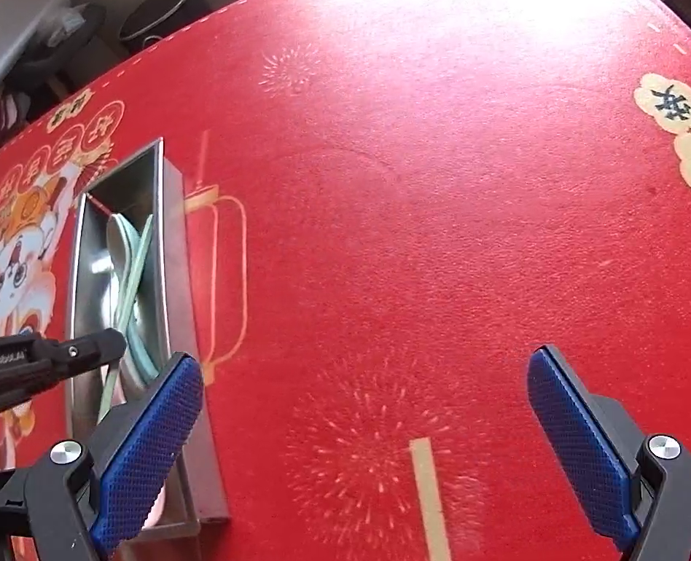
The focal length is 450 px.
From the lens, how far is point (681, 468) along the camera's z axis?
6.3 cm

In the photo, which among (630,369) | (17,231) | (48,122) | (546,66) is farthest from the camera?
(48,122)

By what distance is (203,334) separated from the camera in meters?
0.28

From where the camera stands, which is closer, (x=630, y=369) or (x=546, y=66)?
(x=630, y=369)

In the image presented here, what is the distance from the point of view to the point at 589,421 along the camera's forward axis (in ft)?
0.27

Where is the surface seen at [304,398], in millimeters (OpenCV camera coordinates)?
(-22, 64, 239)

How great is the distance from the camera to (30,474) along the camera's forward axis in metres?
0.07

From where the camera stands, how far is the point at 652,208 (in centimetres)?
20.8

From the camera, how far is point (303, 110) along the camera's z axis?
0.34 metres

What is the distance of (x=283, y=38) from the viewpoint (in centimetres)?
39.8

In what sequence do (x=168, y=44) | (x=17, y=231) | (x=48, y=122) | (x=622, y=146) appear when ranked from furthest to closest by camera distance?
(x=48, y=122) > (x=168, y=44) > (x=17, y=231) > (x=622, y=146)

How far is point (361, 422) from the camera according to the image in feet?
0.73

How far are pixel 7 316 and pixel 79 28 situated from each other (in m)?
0.87

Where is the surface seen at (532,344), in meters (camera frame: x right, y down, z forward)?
(0.092, 0.033, 0.208)

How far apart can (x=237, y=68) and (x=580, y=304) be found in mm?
373

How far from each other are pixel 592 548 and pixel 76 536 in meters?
0.20

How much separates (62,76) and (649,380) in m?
1.40

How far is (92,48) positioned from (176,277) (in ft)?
3.95

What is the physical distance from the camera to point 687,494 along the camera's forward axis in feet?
0.19

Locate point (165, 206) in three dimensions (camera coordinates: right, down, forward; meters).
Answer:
(-0.126, -0.050, 0.296)

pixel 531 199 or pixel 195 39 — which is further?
pixel 195 39

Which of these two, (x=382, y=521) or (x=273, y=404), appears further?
(x=273, y=404)

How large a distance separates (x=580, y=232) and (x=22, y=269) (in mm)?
514
